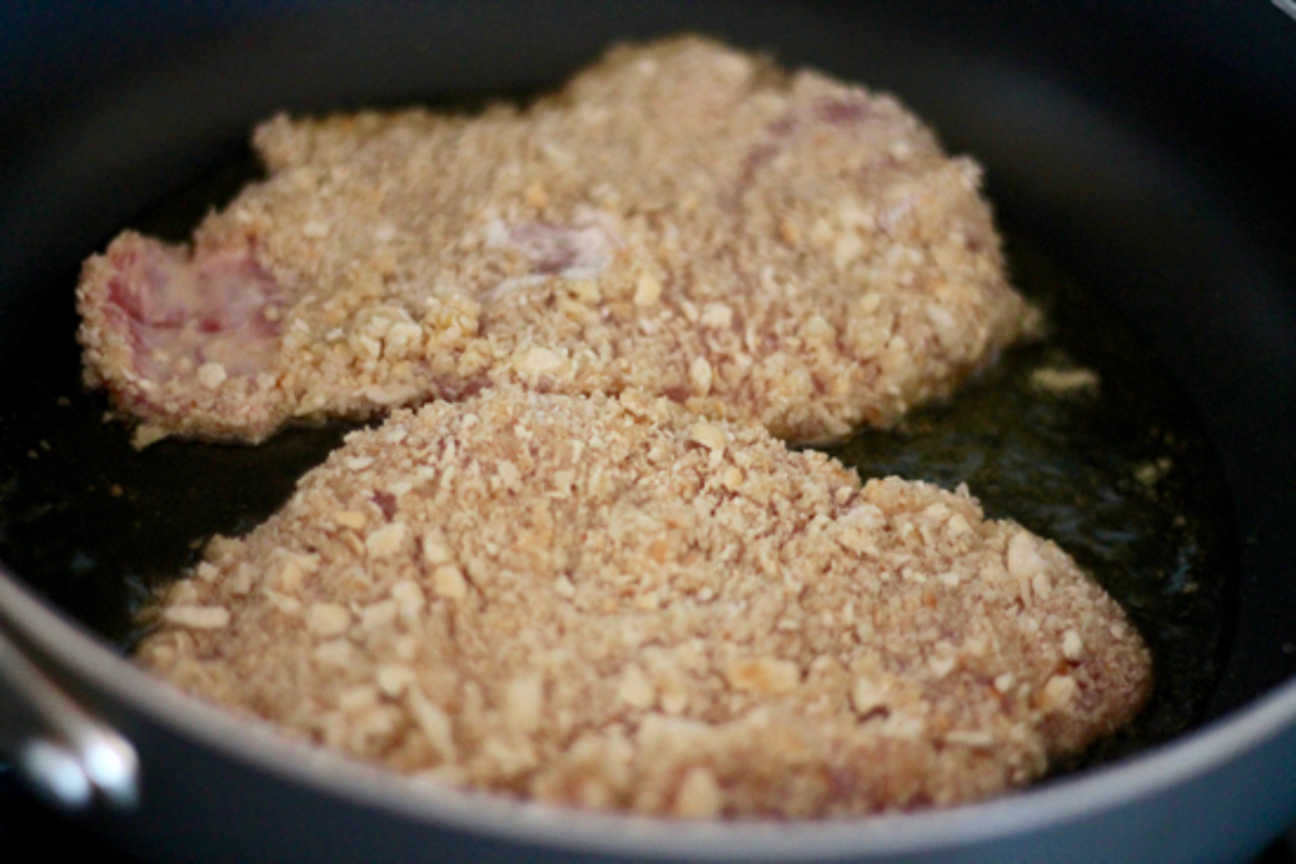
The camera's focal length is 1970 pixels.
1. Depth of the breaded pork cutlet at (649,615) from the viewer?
It's 11.2 in away.
